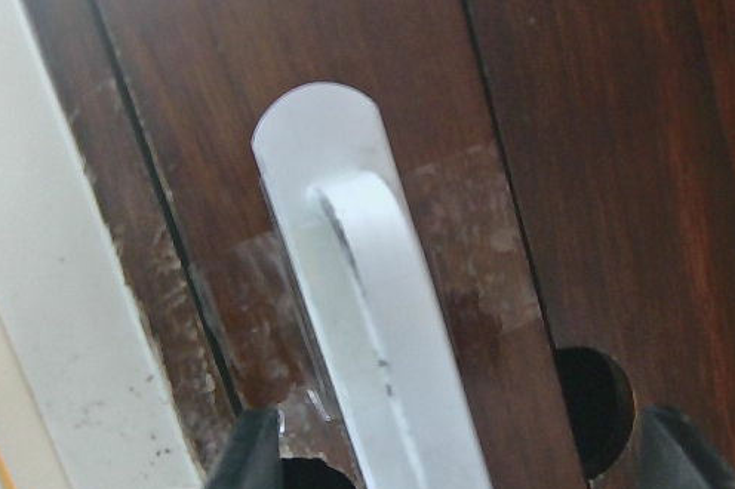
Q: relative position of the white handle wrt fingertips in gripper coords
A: Left by 3.1 cm, then up by 6.0 cm, then forward by 0.9 cm.
